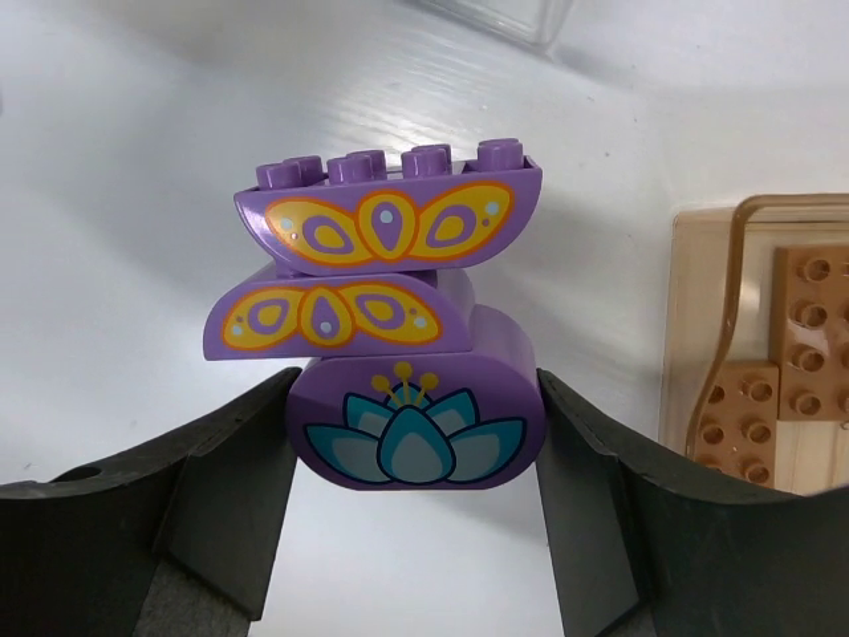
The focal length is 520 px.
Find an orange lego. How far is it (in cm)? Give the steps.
Location: (809, 335)
Edges: (809, 246), (809, 421)
Span in pixels = 421 - 246 = 175 px
Physical span ~ 6.2 cm
Distance = focal length * physical span / span in pixels = 520 * 6.2 / 175 = 18.4 cm
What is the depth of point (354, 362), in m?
0.116
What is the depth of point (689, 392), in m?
0.201
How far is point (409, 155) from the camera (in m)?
0.102
